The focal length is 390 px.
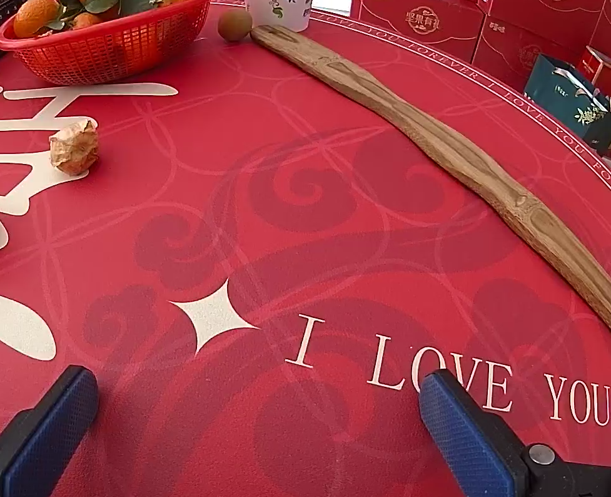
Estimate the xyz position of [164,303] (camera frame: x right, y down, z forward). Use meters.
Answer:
(-0.048, 0.019, 0.125)

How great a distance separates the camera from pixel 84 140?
147 millimetres

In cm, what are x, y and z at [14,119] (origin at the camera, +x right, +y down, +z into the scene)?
(-18.5, -8.6, 18.7)

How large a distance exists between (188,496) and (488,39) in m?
1.343

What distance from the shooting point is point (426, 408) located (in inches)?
4.21

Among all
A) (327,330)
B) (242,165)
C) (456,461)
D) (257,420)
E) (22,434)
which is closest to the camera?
(22,434)

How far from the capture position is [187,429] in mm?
101

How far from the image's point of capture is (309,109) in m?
0.205

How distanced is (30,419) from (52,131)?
0.578 feet

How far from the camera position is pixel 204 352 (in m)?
0.116

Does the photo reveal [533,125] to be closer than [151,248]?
No

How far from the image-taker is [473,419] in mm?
82

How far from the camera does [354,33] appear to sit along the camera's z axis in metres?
0.291

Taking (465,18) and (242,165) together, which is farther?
(465,18)

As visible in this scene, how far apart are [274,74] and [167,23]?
2.94 inches

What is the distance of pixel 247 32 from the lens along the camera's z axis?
25.2 cm

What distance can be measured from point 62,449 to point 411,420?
10.2cm

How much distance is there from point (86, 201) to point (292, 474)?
0.137 metres

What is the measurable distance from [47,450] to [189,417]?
4.5 cm

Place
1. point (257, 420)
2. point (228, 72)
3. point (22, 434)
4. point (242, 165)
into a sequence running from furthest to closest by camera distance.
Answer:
point (228, 72)
point (242, 165)
point (257, 420)
point (22, 434)

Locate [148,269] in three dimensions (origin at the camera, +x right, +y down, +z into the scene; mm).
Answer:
(-57, 8, 132)

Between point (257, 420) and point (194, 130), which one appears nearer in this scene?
point (257, 420)

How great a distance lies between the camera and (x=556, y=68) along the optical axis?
85.2cm
